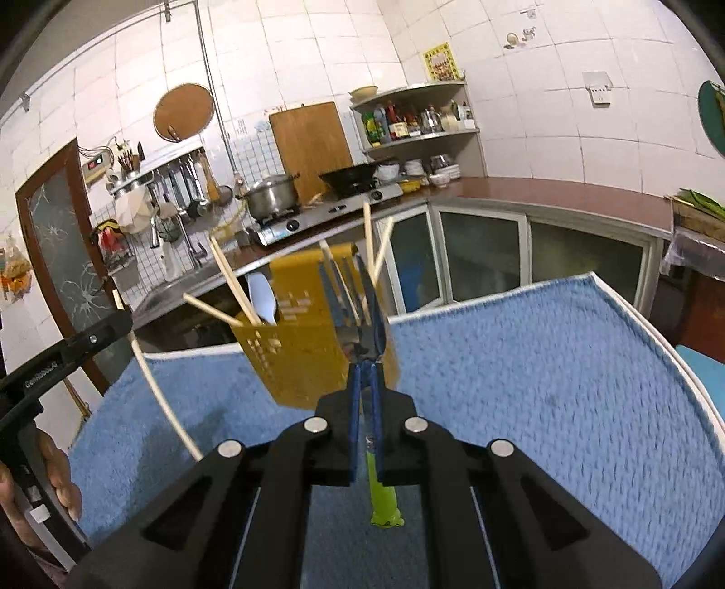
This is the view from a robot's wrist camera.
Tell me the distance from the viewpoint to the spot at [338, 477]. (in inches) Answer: 2.4 in.
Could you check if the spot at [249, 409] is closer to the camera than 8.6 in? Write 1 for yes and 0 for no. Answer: 0
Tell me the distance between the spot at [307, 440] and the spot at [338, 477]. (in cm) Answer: 1.3 cm.
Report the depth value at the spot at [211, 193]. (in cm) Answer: 124.9 cm.
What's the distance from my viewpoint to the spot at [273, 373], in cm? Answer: 29.7 cm.
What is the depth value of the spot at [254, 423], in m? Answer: 0.311 m.
